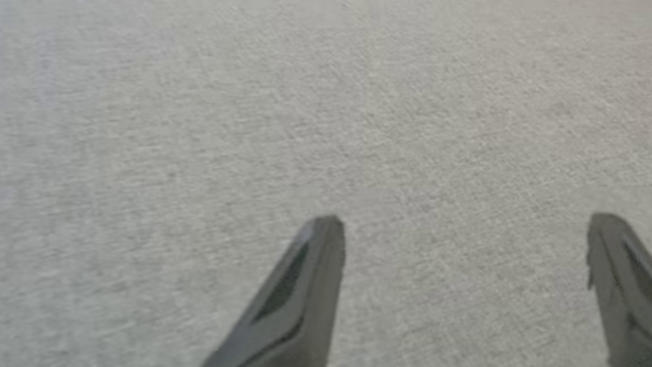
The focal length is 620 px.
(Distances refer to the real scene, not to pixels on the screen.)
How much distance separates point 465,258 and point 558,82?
11.8 centimetres

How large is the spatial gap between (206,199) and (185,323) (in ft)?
0.137

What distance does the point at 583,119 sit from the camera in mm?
227

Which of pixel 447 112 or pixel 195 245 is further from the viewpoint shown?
pixel 447 112

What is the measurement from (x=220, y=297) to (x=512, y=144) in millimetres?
112

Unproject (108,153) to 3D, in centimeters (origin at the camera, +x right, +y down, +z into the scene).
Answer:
(-6.1, -0.9, 19.5)

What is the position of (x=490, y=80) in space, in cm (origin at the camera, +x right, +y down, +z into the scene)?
(6.6, -4.2, 24.5)

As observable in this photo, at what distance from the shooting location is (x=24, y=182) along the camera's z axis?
184 millimetres

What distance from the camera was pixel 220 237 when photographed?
0.170 metres

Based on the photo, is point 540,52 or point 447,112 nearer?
point 447,112

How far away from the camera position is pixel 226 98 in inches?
8.73

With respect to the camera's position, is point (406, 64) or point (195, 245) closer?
point (195, 245)

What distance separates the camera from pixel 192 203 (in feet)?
0.589

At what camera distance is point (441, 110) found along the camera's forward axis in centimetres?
22.3

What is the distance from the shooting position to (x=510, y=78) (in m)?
0.249

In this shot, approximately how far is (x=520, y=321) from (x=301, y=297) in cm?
8.7

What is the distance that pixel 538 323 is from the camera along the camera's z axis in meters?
0.153

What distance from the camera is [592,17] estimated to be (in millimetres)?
322

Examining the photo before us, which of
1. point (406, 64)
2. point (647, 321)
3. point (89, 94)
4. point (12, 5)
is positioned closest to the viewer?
point (647, 321)

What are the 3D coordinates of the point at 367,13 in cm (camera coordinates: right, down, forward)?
(2.0, -8.0, 29.5)

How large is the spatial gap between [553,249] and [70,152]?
141mm

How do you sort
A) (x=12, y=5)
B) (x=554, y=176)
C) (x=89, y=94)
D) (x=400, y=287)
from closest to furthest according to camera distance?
1. (x=400, y=287)
2. (x=554, y=176)
3. (x=89, y=94)
4. (x=12, y=5)
